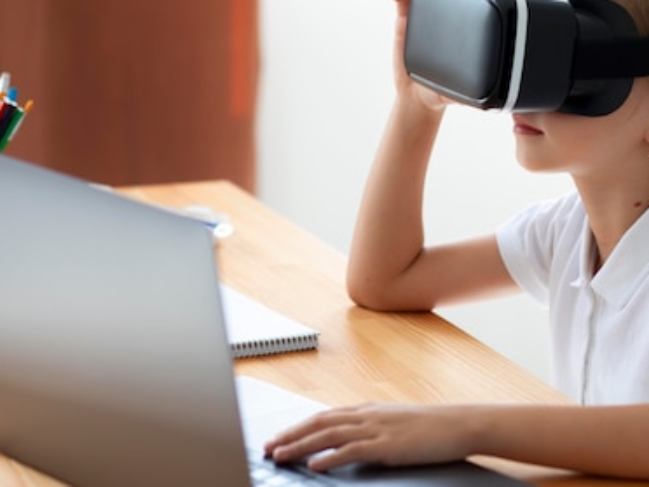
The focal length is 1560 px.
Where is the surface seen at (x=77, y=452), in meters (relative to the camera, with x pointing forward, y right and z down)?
(1.10, -0.17, 0.15)

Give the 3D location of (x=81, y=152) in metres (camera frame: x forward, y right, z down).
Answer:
(3.19, -0.49, -0.18)

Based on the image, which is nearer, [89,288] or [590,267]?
[89,288]

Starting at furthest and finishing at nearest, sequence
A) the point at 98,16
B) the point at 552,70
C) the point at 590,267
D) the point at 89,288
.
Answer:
the point at 98,16 → the point at 590,267 → the point at 552,70 → the point at 89,288

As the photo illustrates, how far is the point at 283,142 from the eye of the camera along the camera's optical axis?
127 inches

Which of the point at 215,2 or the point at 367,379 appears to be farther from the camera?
the point at 215,2

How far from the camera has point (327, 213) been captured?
327cm

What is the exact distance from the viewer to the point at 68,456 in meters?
1.11

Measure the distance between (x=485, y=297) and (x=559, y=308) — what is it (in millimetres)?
105

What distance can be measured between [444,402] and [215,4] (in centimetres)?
195

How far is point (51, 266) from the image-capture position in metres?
1.04

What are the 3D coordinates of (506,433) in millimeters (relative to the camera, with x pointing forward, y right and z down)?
(1130, 132, 138)

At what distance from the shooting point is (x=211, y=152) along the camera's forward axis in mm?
3213

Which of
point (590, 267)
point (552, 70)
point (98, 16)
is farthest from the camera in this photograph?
point (98, 16)

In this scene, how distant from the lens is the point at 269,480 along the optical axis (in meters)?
1.08

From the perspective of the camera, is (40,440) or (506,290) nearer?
(40,440)

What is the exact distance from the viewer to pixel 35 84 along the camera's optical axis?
3.11 metres

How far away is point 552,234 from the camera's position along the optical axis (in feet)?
5.29

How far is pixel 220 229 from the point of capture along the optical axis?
6.17ft

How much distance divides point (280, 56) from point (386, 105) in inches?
9.6

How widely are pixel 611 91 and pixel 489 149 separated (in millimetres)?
1693

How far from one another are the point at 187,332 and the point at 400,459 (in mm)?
238

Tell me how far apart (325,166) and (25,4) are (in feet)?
2.23
